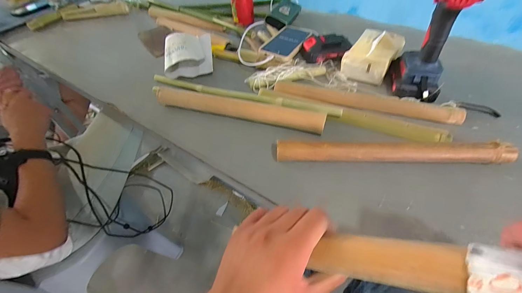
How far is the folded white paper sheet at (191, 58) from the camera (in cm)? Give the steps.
Edge pixels: (164, 55), (212, 55)
Physical size ~ 11.7 cm
Size in pixels = 212 - 164 = 48 px
Focal length ~ 240 px
Depth = focal length * physical size / size in pixels = 240 * 11.7 / 48 = 58.5 cm
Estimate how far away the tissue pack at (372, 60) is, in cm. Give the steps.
Edge pixels: (387, 31), (354, 80)
Physical size ~ 12.9 cm
Size in pixels = sqrt((387 - 354)**2 + (80 - 31)**2) = 59 px
Depth = focal length * physical size / size in pixels = 240 * 12.9 / 59 = 52.5 cm
